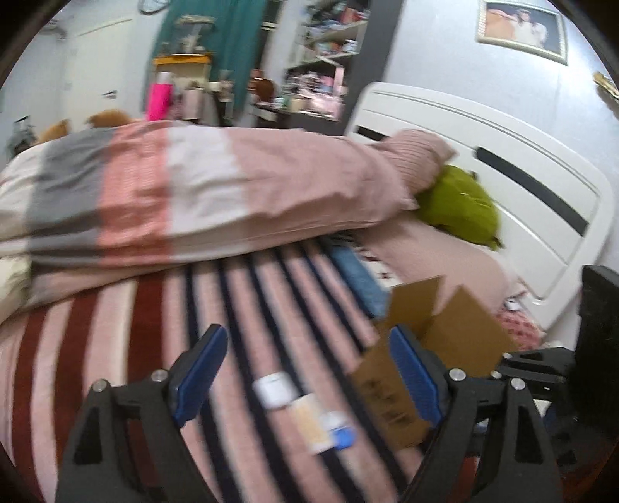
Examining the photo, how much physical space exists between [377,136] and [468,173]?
1.965ft

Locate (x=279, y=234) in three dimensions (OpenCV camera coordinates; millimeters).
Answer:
(-65, -60, 521)

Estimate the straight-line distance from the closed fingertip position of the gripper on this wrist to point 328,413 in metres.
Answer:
0.243

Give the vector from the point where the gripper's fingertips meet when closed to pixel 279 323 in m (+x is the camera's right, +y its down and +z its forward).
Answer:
(-0.051, 0.074, 0.279)

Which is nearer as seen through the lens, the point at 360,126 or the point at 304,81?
the point at 360,126

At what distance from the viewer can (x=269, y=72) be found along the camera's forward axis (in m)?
2.110

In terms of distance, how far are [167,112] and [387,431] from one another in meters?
2.759

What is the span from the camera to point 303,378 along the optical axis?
332 millimetres

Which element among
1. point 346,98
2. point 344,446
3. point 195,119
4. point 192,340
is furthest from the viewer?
point 195,119

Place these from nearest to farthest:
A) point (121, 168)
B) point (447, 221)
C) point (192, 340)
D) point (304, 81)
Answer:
point (192, 340), point (121, 168), point (447, 221), point (304, 81)

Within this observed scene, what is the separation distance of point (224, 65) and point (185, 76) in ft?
1.420

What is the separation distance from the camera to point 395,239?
621 millimetres

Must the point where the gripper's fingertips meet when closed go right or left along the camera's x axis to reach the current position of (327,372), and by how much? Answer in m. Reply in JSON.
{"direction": "right", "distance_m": 0.031}

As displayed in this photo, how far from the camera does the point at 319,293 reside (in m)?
0.494

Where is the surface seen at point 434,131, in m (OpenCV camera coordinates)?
(0.563, -0.583, 0.836)

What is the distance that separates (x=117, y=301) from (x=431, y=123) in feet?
4.149

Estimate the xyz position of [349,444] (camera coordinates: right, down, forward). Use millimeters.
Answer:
(57, 251, 252)

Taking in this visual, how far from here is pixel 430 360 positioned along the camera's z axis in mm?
84

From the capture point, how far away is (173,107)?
1.733 metres

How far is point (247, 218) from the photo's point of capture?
0.467 metres

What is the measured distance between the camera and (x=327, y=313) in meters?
0.451

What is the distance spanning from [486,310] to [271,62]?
3.047 metres

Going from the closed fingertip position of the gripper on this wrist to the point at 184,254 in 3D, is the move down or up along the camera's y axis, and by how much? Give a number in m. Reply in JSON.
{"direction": "up", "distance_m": 0.050}

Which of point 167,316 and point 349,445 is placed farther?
point 167,316

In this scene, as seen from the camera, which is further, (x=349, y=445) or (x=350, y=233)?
(x=350, y=233)

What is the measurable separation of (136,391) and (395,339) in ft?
0.388

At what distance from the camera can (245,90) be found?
2.047 metres
